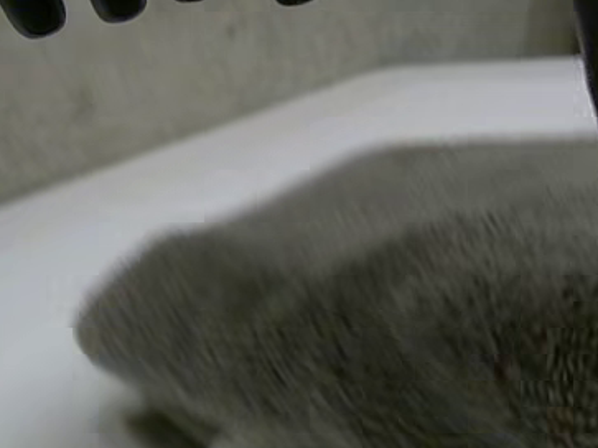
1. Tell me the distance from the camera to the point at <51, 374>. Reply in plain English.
58.6 cm or so.
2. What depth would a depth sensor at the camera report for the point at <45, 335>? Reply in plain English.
Its depth is about 58.4 cm.
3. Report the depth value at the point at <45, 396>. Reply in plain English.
I'd estimate 58.3 cm.
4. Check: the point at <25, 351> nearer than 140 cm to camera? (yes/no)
Yes
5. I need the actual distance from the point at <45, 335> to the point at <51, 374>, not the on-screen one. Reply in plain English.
About 3.6 cm apart.
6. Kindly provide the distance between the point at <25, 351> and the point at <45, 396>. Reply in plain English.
Roughly 4.4 cm in a straight line.
